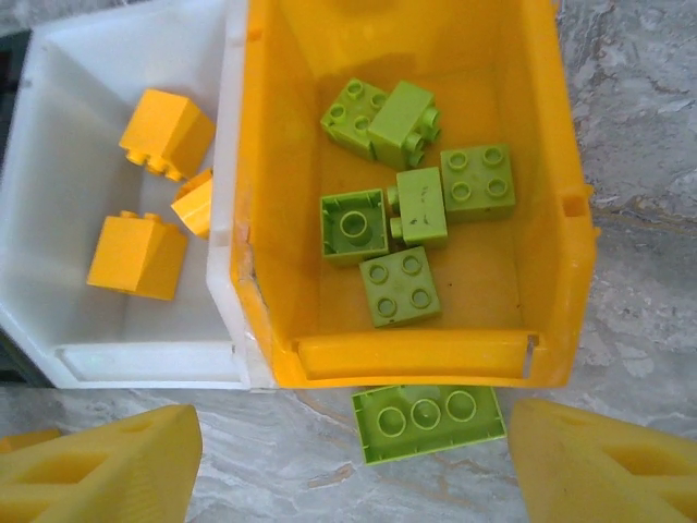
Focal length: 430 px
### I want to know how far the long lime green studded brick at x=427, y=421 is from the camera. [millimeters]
191 mm

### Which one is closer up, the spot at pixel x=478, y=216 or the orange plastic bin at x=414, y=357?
the orange plastic bin at x=414, y=357

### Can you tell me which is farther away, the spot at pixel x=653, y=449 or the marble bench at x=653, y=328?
the marble bench at x=653, y=328

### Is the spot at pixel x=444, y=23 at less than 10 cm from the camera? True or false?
false

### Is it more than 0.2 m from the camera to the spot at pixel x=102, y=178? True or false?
true

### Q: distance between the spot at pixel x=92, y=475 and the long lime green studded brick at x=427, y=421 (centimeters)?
15.3 cm

